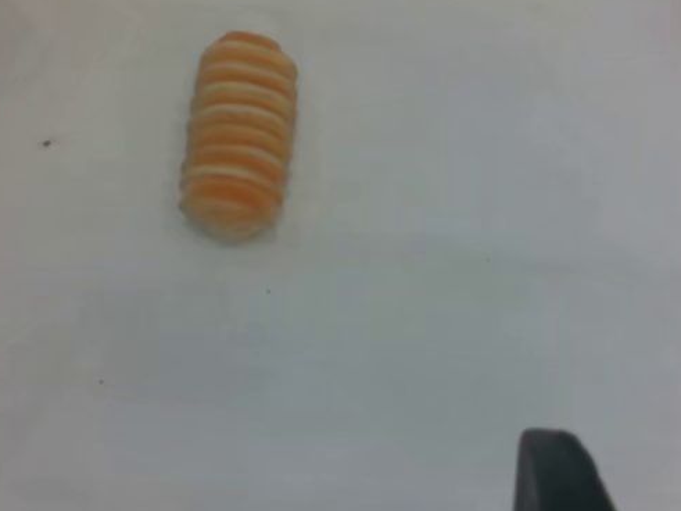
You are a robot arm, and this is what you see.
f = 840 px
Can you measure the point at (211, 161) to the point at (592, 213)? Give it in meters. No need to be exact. They're about 0.23 meters apart.
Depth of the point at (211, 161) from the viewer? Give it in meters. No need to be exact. Roughly 0.49 meters from the viewpoint.
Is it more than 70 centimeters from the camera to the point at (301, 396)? No
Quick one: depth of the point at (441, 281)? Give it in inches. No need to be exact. It's 19 inches away.
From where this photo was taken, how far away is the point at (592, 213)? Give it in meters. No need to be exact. 0.52 meters, roughly.
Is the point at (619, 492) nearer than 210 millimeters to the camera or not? No
